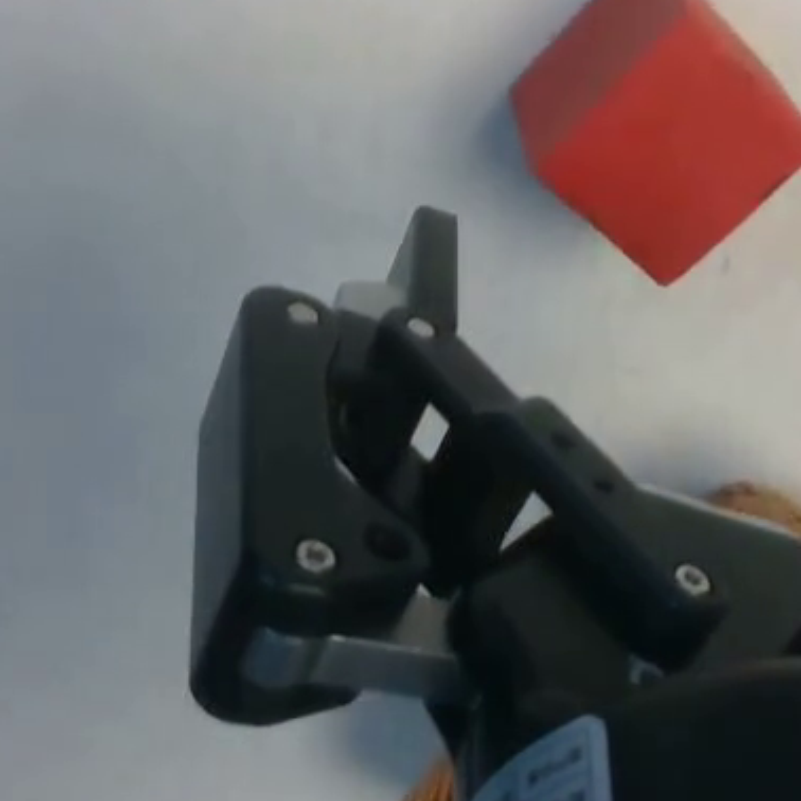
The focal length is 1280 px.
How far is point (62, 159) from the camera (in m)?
0.338
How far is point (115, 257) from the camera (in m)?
0.356
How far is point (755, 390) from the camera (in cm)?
40.3
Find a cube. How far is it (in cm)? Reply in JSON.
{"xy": [660, 119], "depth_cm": 29.2}
